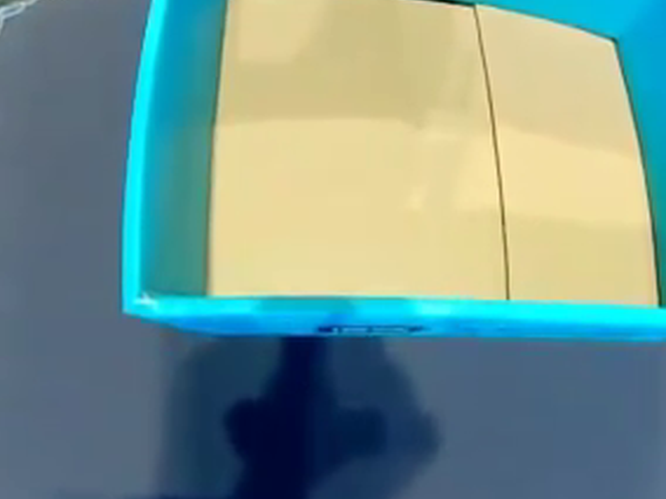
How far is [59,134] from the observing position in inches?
14.12

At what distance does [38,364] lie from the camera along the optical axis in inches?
12.51

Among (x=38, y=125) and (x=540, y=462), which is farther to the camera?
(x=38, y=125)

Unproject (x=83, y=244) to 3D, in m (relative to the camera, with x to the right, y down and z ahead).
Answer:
(-0.185, -0.011, 0.339)

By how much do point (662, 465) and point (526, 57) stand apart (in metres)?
0.364

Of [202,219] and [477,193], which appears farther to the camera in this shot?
[477,193]

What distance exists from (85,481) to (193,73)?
0.292 meters

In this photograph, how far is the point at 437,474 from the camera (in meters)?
0.315

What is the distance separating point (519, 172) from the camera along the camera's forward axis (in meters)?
0.362

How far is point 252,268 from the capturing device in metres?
0.336

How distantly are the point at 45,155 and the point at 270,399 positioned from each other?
269 mm

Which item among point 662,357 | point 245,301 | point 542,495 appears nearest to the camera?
point 245,301

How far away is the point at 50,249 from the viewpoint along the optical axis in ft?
1.106

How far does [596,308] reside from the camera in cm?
20.1

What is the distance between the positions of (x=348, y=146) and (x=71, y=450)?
0.988 ft

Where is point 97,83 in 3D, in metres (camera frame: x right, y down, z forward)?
(-0.192, -0.150, 0.370)

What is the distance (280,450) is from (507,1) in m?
0.415

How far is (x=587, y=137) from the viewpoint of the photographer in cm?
37.4

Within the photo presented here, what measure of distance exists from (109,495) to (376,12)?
432mm

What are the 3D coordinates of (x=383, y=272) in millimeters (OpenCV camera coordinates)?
(35, 16, 341)

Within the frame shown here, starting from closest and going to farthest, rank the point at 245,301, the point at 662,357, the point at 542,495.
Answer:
the point at 245,301 < the point at 542,495 < the point at 662,357

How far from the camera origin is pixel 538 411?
0.328 m

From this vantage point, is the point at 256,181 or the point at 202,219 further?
the point at 256,181
